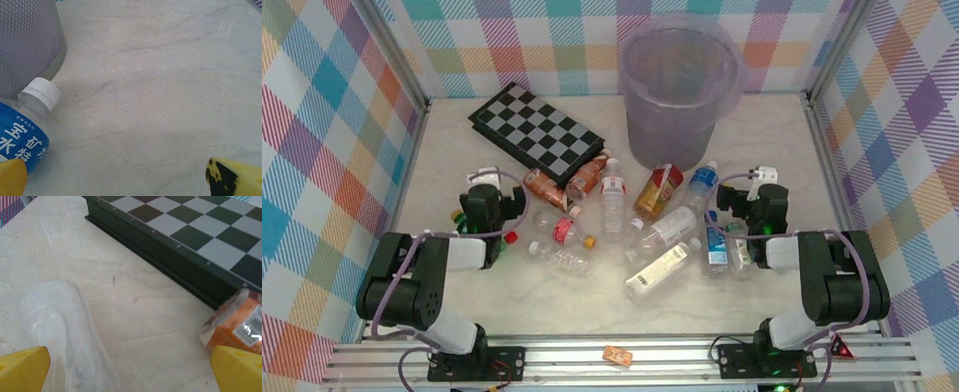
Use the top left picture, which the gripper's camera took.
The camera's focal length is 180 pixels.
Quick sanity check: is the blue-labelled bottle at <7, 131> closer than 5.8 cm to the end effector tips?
no
